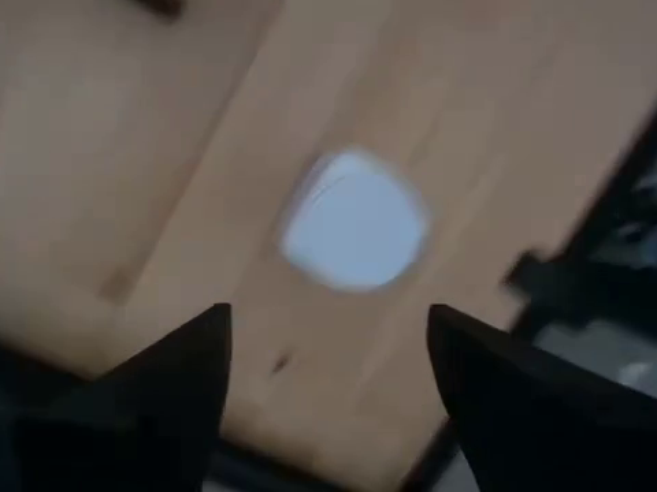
How much farther into the scene does the surface at [613, 219] lie than the surface at [264, 144]? (Unit: centimetres) No need to be exact.

4

Can you tell how far the surface at [17, 202] is from the camera? (Unit: centimetres) No need to be exact.

21

Farther one, the surface at [14, 462] or the surface at [26, 301]?

surface at [26, 301]

am i right that the surface at [486, 330] is further from camera than the surface at [590, 291]

nope

Estimate the true distance between the surface at [613, 219] and the surface at [264, 144]. (Unit: centimetres) No need to be exact.

20

How much is the distance from the surface at [590, 291] to the surface at [17, 202]? (Unit: centimetres) No need to be exact.

32

